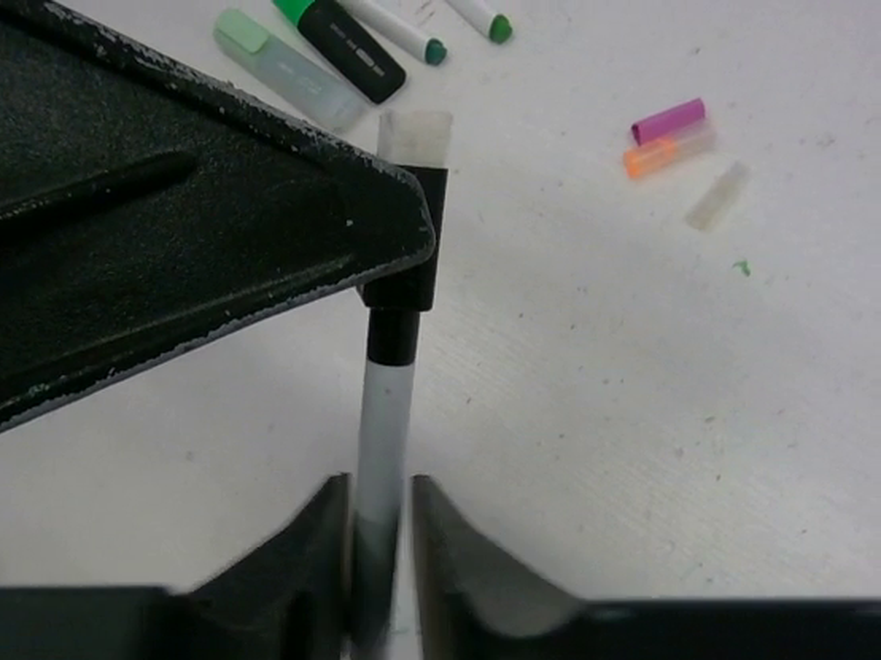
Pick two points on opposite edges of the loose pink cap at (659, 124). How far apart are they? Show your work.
Physical span ~ 3.3 cm
Edge pixels: (633, 135), (705, 107)
Apparent span = sqrt((705 - 633)**2 + (135 - 107)**2) = 77 px
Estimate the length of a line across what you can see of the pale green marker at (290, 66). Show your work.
Physical span ~ 2.5 cm
Edge pixels: (274, 91), (300, 53)
Apparent span = sqrt((300 - 274)**2 + (91 - 53)**2) = 46 px
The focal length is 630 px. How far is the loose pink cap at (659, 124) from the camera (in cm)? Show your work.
Depth = focal length * physical span / apparent span = 630 * 3.3 / 77 = 27.0 cm
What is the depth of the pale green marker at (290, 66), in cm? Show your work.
Depth = focal length * physical span / apparent span = 630 * 2.5 / 46 = 34.2 cm
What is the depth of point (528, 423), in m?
0.279
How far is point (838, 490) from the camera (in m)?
0.239
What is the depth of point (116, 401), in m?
0.345
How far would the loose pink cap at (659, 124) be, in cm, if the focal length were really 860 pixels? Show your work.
Depth = focal length * physical span / apparent span = 860 * 3.3 / 77 = 36.9 cm
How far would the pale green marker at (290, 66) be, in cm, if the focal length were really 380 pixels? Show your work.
Depth = focal length * physical span / apparent span = 380 * 2.5 / 46 = 20.7 cm
